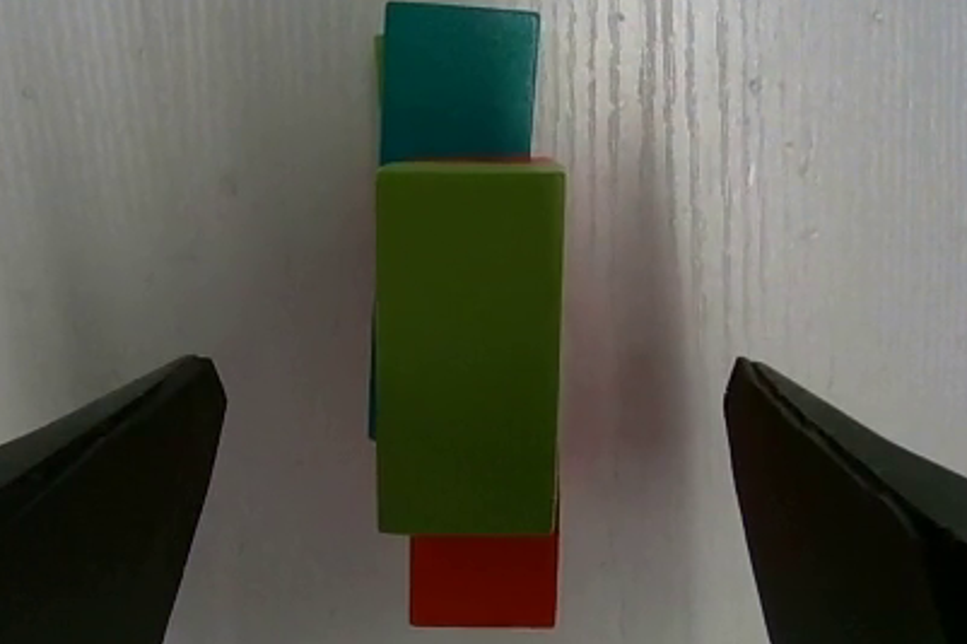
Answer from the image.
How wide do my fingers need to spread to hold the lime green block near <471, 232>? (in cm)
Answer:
about 2.4 centimetres
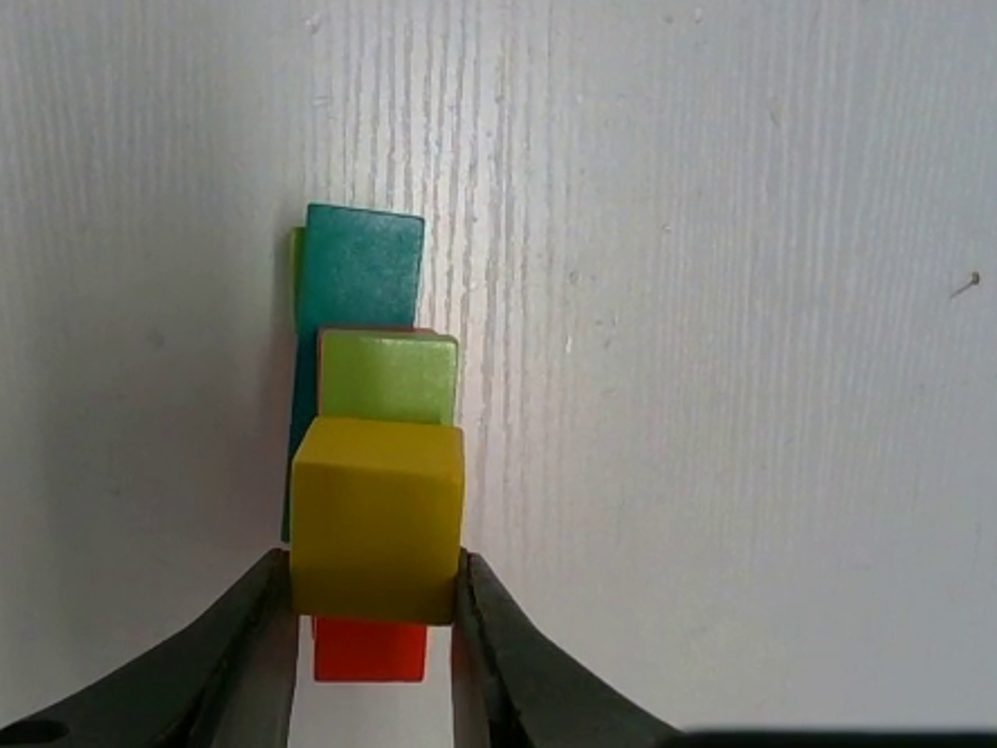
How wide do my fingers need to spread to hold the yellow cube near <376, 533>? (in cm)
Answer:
about 2.5 centimetres
